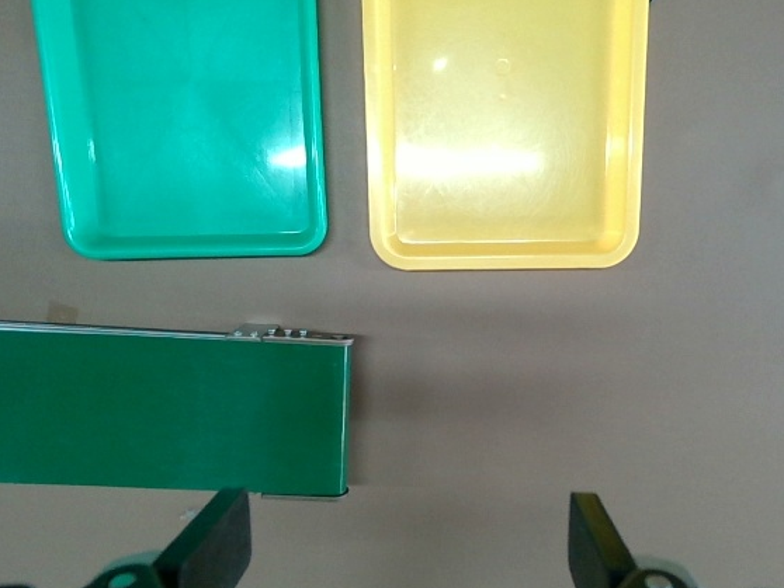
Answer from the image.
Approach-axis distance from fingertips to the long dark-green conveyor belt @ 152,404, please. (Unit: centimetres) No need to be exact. 34
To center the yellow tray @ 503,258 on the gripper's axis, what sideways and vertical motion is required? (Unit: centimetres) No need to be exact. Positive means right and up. [7, 6]
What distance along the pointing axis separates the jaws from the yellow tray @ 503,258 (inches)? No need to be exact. 15
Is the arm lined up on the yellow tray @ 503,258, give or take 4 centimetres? No.
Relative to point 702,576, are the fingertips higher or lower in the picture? Higher.
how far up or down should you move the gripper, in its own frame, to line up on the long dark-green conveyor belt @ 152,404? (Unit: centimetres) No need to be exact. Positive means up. -7
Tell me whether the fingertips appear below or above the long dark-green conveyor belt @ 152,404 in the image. Below.
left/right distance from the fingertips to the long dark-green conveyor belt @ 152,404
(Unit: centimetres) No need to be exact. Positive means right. -26
